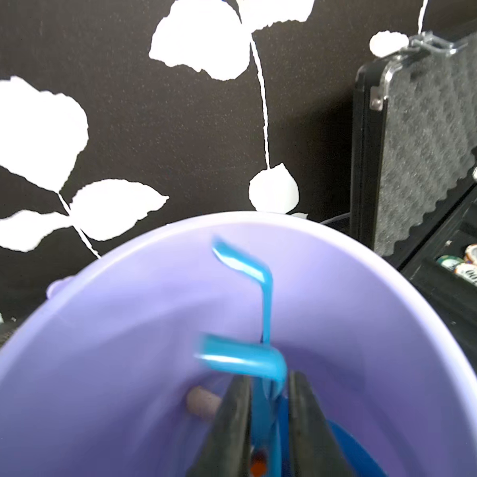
<question>Left or right of the gripper: the purple scoop? Answer in a sentence.</question>
<answer>In this image, the purple scoop sits on the gripper's left.</answer>
<question>After a 0.9 inches push forward along its pointing axis, is the end effector still shy of the purple scoop? (Y/N)</question>
<answer>N</answer>
<question>Is it an upward or downward move in the gripper's image to point at the purple scoop? Answer in a sentence.</question>
<answer>For pointing at the purple scoop, the required shift in the wrist image is down.</answer>
